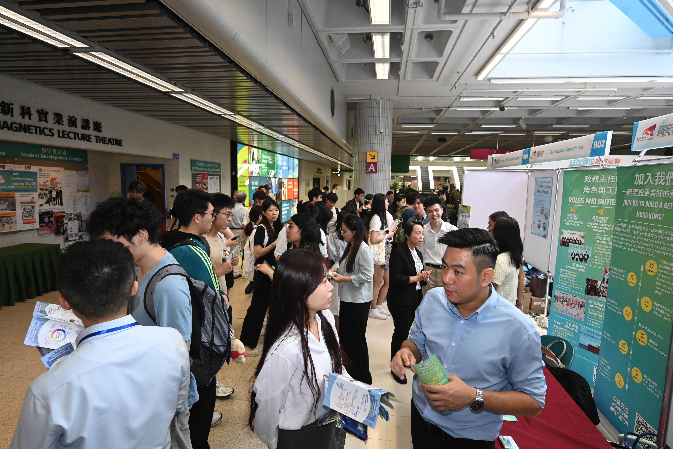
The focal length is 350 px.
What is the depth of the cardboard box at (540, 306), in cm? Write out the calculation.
Opposite edges: (530, 305), (550, 305)
Actual size ≈ 31.4 cm
Size in the image = 550 − 530 = 20 px
Distance from the camera = focal length × actual size ÷ size in the image = 350 × 31.4 ÷ 20 = 549.5 cm
